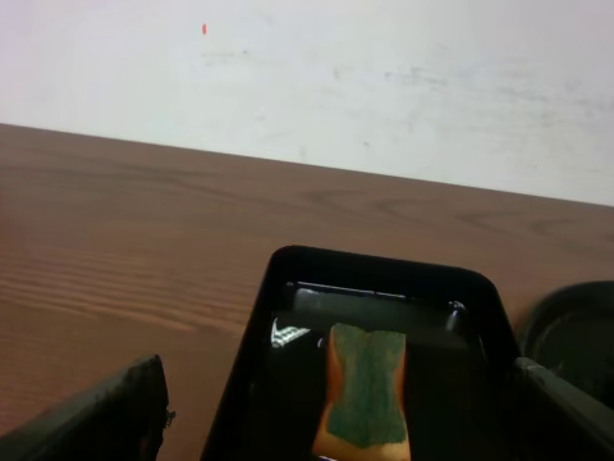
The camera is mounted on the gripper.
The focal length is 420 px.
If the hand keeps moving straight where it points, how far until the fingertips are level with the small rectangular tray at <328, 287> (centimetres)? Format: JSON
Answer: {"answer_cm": 23.4}
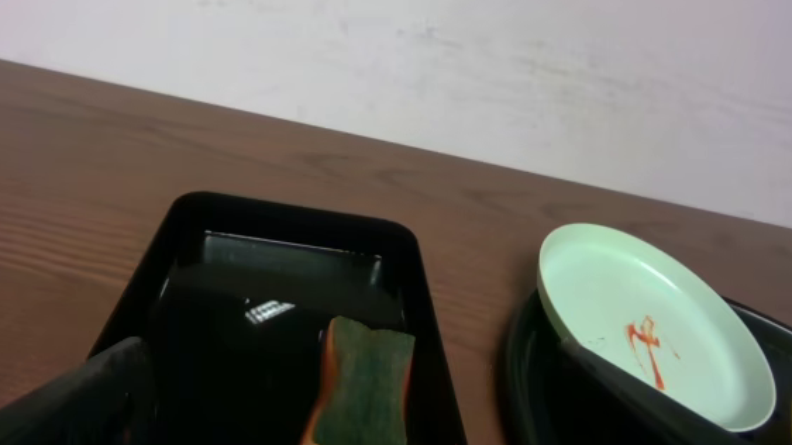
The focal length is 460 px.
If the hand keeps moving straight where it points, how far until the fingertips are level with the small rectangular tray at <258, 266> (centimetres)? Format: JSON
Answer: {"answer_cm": 22.2}
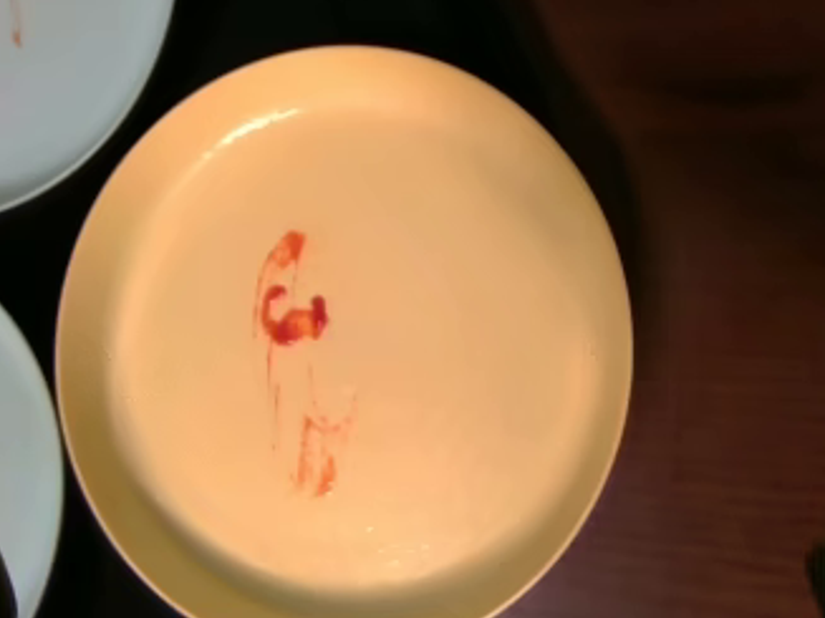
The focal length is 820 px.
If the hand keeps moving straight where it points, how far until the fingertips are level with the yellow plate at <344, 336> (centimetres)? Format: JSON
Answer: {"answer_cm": 16.0}
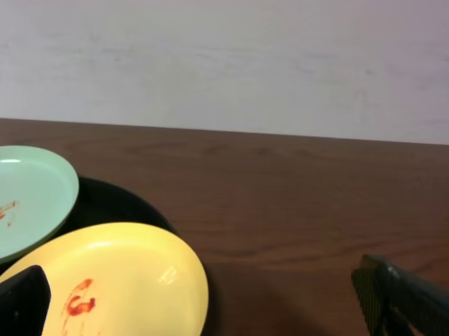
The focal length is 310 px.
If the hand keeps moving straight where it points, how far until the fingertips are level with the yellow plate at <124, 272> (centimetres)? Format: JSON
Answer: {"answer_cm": 14.9}
